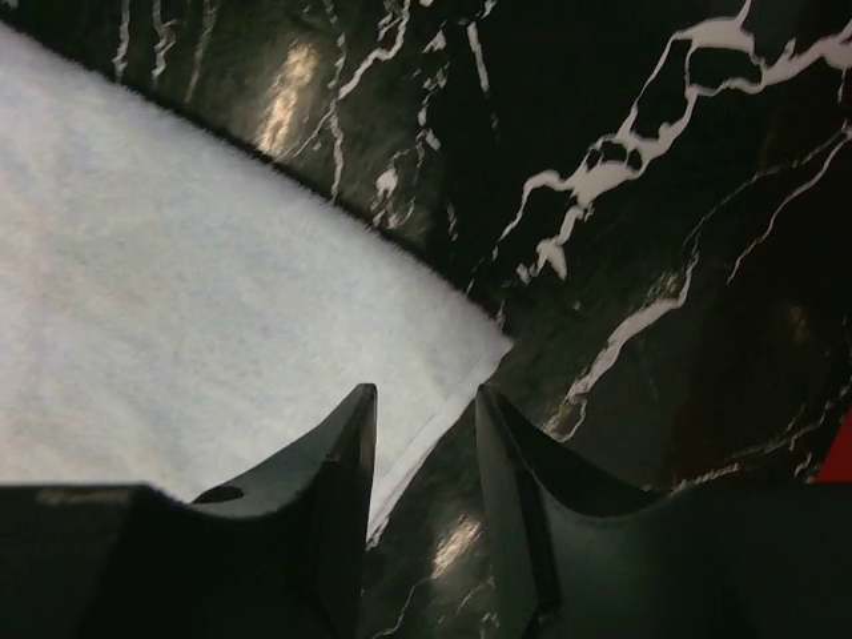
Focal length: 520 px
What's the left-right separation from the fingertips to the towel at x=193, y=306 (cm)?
8.8 cm left
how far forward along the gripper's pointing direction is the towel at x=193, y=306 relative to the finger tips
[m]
0.052 m
